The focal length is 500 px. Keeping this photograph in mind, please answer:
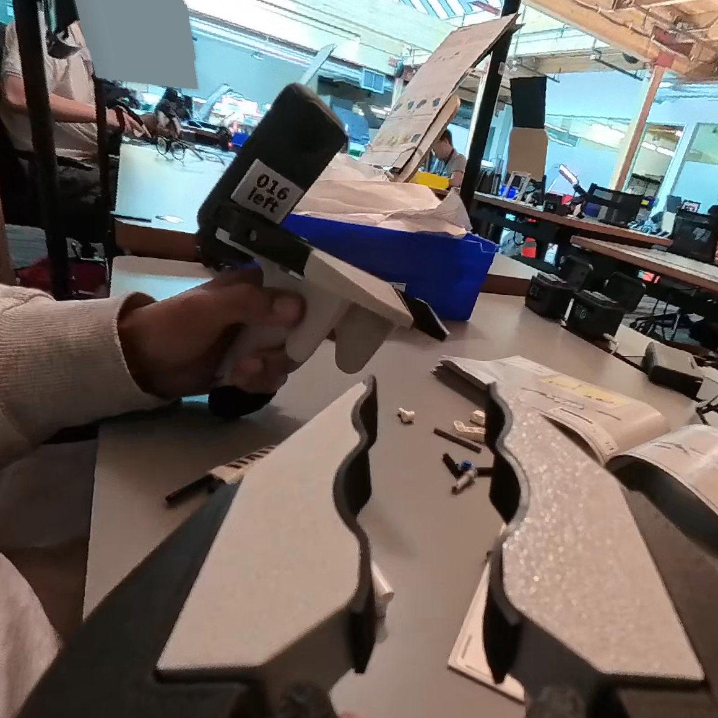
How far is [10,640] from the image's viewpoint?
0.623ft

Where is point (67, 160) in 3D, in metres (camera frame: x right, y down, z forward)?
(-1.017, -0.680, 2.152)

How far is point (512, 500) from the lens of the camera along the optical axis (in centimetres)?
9.3

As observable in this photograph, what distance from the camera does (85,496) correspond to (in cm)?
28.7

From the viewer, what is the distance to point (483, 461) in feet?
1.101

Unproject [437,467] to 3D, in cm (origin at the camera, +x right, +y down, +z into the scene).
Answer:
(5.7, 7.5, 31.9)

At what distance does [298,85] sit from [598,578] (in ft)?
1.084

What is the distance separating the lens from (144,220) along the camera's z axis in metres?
0.724

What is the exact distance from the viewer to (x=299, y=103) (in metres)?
0.329

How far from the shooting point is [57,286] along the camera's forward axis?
0.812m

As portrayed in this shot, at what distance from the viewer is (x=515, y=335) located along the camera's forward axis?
0.645 m

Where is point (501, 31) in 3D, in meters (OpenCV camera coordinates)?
(0.351, -0.729, 1.224)

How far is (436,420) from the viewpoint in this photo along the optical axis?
383mm
